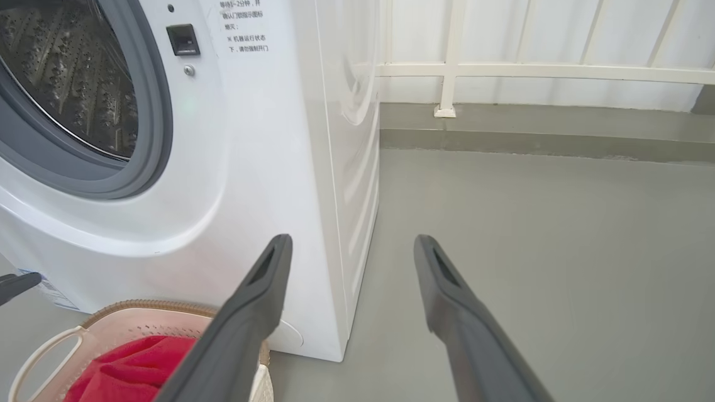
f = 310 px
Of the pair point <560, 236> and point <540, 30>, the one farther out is point <540, 30>.
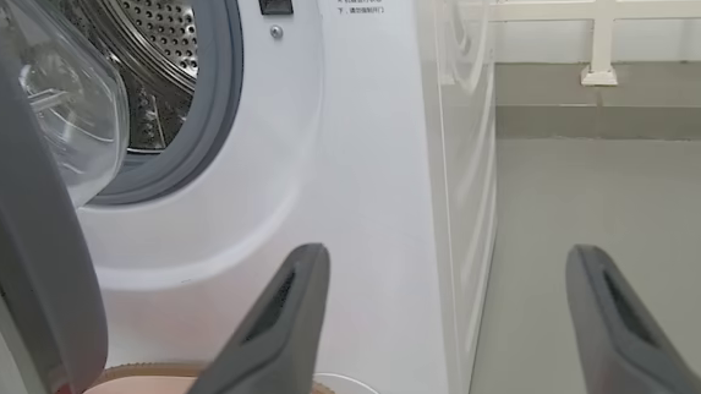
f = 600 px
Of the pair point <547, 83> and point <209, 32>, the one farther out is point <547, 83>.
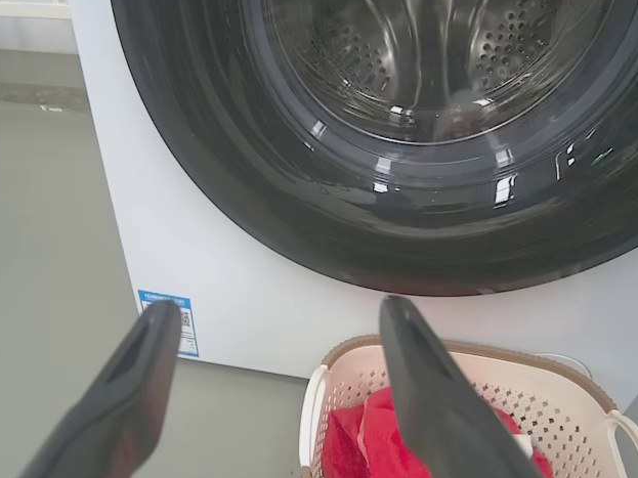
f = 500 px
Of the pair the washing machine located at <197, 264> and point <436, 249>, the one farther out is the washing machine located at <197, 264>.
